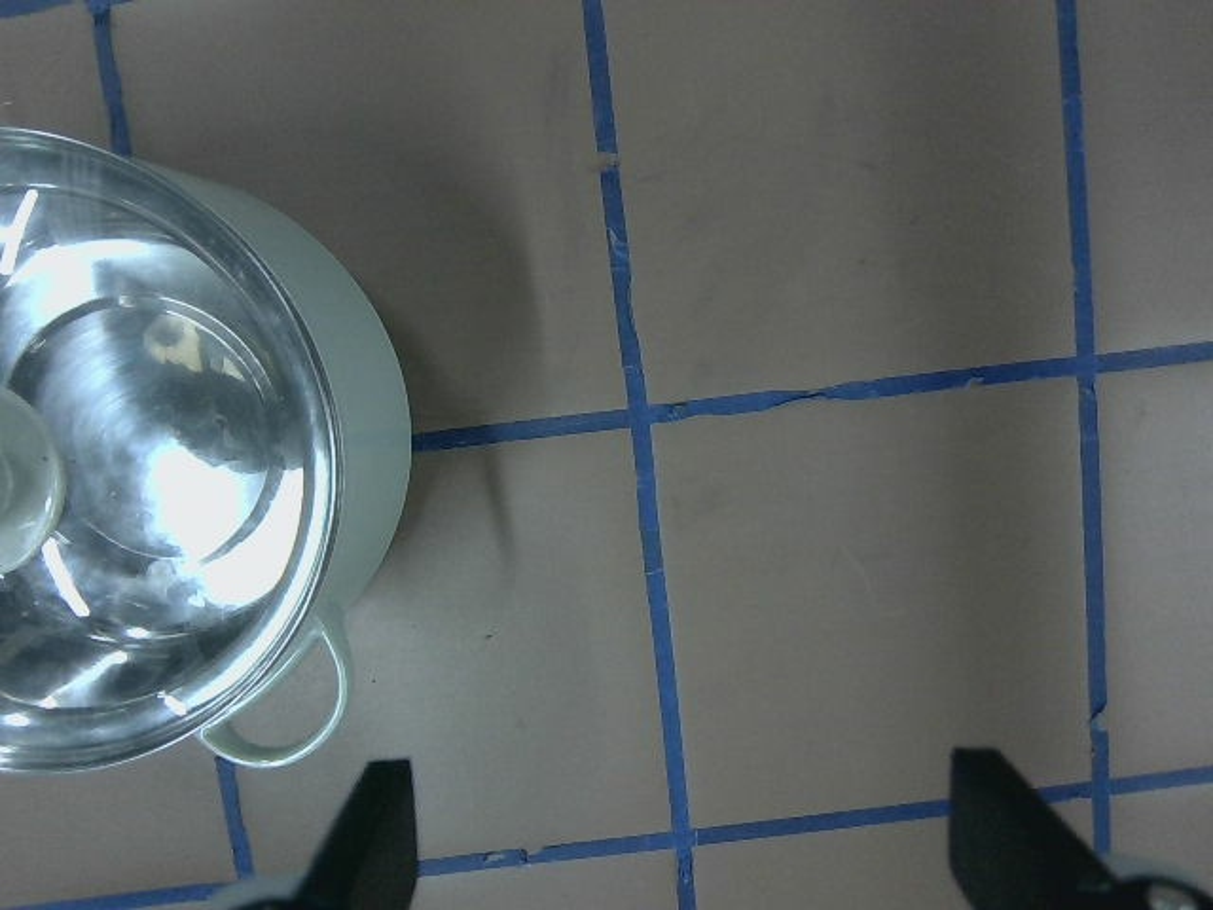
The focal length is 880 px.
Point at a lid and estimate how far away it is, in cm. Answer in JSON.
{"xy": [171, 444], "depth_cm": 41.3}
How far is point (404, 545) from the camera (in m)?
0.466
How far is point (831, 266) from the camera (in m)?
0.451
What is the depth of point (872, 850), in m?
0.493
